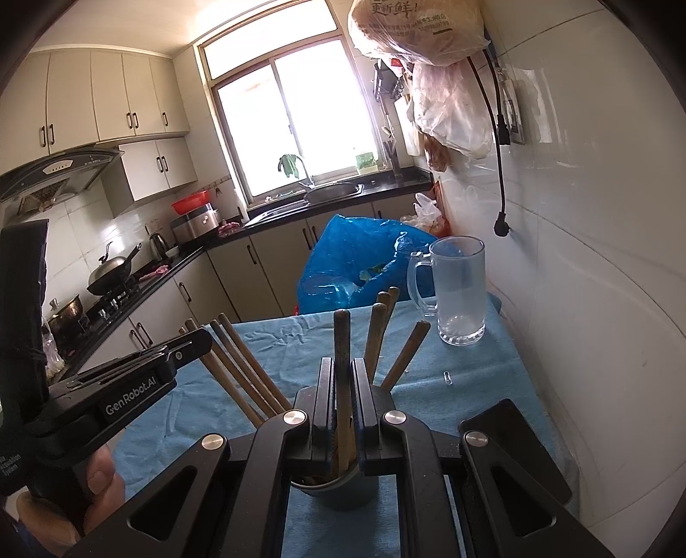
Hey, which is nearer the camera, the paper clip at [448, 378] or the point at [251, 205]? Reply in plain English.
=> When the paper clip at [448, 378] and the point at [251, 205] are compared by distance to the camera, the closer is the paper clip at [448, 378].
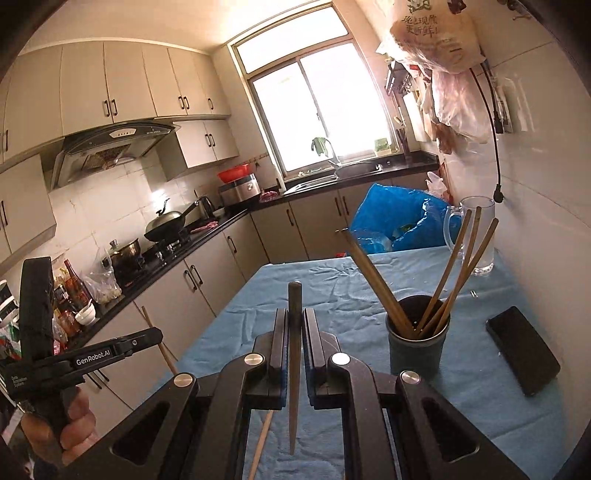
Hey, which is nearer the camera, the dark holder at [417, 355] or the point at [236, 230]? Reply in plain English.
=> When the dark holder at [417, 355] and the point at [236, 230] are compared by distance to the camera, the closer is the dark holder at [417, 355].
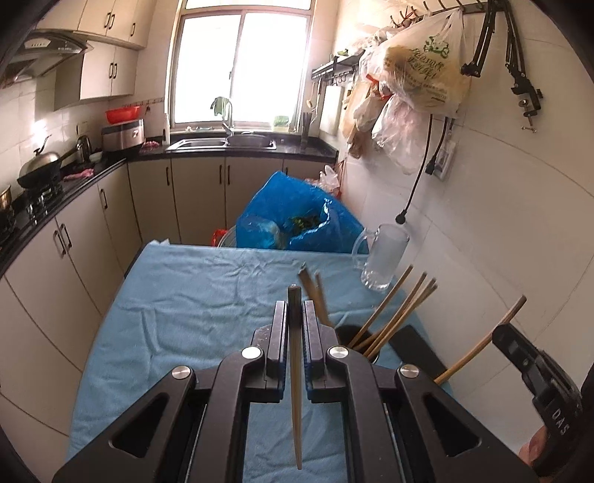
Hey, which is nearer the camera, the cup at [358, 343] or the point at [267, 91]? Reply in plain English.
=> When the cup at [358, 343] and the point at [267, 91] are compared by distance to the camera, the closer is the cup at [358, 343].
